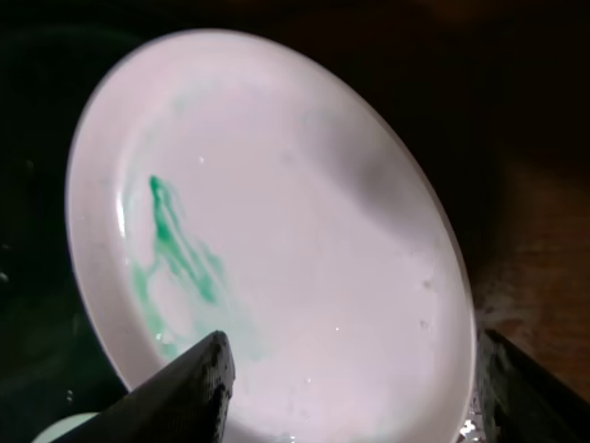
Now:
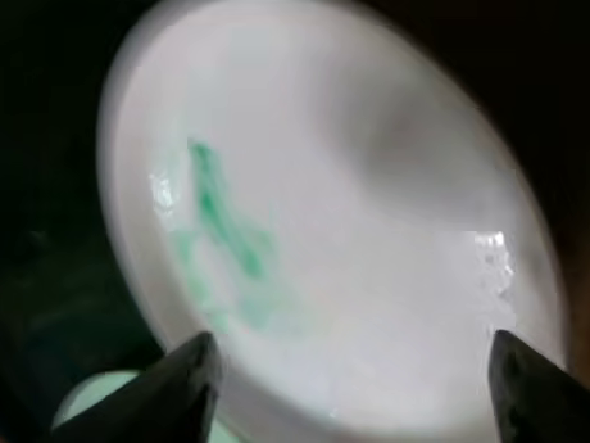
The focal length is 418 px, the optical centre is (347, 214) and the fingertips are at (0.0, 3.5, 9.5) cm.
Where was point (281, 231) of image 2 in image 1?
[234, 253]
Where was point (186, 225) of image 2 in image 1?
[144, 258]
